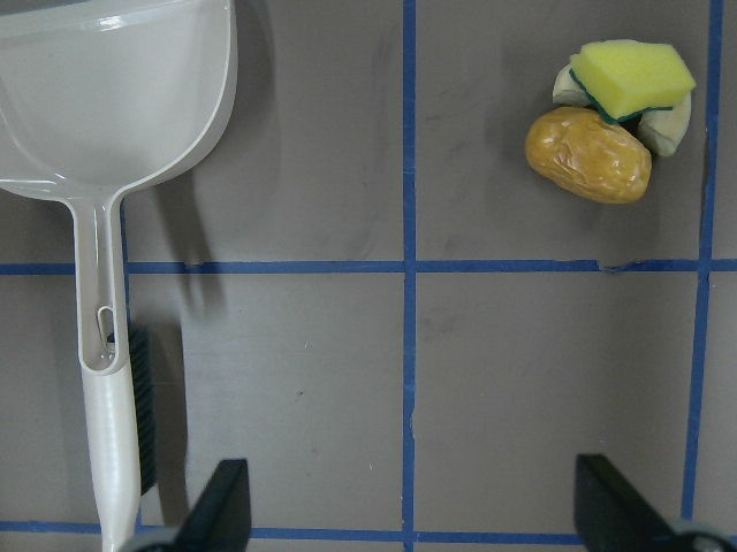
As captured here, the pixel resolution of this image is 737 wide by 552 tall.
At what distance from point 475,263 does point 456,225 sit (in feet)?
0.113

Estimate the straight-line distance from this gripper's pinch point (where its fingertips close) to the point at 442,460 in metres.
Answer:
0.314

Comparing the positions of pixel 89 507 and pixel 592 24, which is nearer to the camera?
pixel 592 24

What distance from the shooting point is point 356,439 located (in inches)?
17.96

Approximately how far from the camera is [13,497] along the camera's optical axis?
0.477m

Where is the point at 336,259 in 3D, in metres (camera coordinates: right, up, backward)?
(-0.027, 0.015, -0.442)

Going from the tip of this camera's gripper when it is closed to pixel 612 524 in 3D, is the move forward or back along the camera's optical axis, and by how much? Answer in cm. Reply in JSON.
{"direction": "back", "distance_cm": 3.7}

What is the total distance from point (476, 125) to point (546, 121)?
0.058m

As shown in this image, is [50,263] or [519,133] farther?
[50,263]

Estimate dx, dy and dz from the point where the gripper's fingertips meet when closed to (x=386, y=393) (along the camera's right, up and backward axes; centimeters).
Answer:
(0.1, -4.0, -29.1)

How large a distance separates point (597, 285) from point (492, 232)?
0.313ft

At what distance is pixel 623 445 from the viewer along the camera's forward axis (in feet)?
1.462

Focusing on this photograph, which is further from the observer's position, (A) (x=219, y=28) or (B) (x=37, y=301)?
(B) (x=37, y=301)

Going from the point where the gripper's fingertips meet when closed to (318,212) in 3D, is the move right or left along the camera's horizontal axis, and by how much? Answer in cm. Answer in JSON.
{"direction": "left", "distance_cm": 5.5}

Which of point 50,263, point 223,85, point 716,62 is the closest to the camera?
point 223,85

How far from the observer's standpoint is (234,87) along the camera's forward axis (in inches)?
16.29

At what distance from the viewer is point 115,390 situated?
40.4 cm

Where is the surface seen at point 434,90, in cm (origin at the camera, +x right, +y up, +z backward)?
(5.1, 14.9, -42.5)

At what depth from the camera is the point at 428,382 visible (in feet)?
1.471

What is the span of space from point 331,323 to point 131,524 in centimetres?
22.3

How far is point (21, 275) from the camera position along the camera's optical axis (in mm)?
457

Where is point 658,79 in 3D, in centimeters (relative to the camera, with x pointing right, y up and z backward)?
(19.5, 13.4, -36.0)

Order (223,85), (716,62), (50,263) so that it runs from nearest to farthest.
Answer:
(223,85), (716,62), (50,263)

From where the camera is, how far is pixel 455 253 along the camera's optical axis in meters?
0.437

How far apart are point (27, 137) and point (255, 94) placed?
0.196 m

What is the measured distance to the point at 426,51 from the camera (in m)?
0.422

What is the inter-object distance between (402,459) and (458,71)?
32.3 cm
